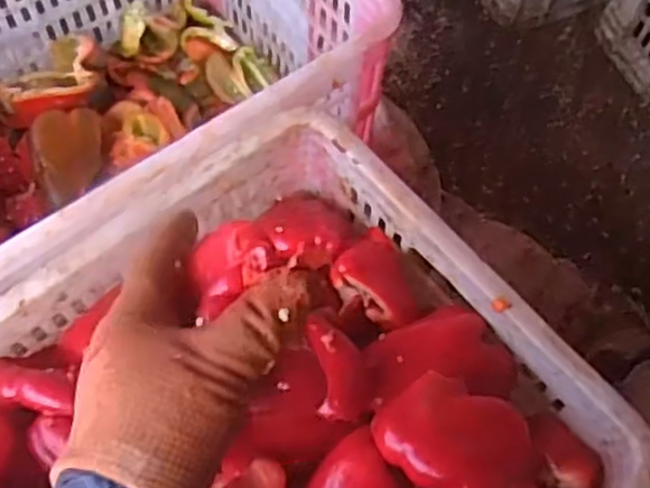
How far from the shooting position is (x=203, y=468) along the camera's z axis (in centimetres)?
30.9

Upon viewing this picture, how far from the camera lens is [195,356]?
1.042 feet

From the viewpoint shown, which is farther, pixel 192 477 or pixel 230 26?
pixel 230 26

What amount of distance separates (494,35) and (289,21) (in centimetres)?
30.5

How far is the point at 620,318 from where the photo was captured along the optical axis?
2.581 ft

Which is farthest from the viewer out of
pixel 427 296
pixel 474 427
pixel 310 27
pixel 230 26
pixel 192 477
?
pixel 230 26

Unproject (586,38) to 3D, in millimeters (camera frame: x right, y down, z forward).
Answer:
(327, -257, 963)

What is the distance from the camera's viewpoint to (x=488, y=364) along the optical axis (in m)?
0.542

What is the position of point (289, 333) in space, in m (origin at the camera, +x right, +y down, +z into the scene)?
(-0.014, 0.036, 0.331)

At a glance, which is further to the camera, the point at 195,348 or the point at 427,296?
the point at 427,296

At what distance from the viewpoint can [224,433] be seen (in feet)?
1.029

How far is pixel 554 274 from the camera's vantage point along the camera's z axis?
0.837 meters

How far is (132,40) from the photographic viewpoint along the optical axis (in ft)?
2.944

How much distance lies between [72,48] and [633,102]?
659mm

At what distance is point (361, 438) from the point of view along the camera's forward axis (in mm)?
522

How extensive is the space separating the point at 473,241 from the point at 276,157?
321 mm

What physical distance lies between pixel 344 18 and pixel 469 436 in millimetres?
387

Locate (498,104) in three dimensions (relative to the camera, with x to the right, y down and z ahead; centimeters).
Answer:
(20.8, -16.8, 93.1)

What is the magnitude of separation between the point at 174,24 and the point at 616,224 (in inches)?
22.03

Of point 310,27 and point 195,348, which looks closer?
point 195,348

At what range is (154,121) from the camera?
833 millimetres

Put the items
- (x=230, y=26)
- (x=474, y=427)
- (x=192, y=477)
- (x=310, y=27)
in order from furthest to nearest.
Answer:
(x=230, y=26) > (x=310, y=27) > (x=474, y=427) > (x=192, y=477)

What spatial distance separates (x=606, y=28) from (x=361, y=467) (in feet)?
2.246
